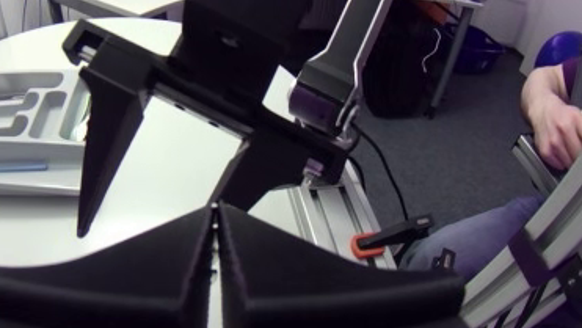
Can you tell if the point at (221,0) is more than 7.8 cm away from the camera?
yes
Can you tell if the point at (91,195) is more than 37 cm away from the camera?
no
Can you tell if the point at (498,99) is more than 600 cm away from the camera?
no
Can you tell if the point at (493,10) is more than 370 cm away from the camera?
no
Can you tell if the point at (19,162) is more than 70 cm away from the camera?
no
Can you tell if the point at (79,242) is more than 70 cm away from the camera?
no
